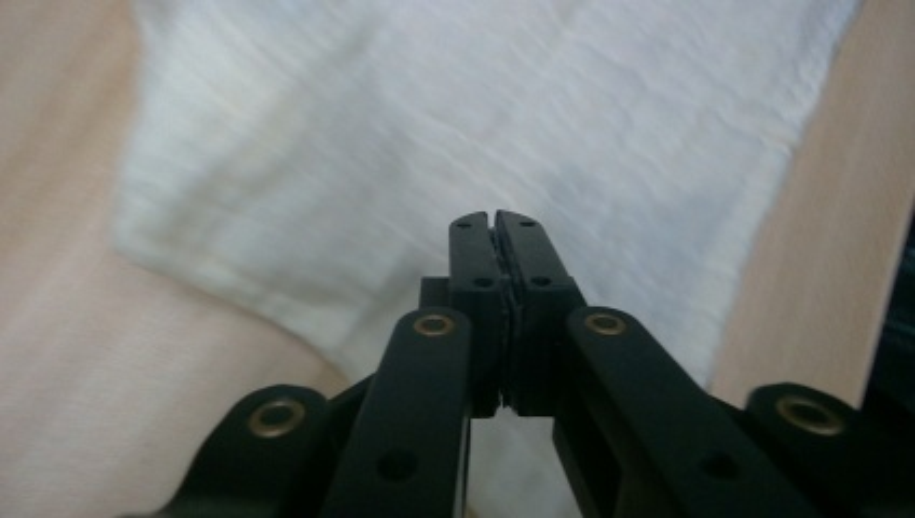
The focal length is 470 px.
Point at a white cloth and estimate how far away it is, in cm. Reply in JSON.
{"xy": [350, 121], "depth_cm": 13.3}
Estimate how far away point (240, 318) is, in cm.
11.5
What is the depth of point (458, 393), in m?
0.061
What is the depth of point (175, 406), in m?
0.108
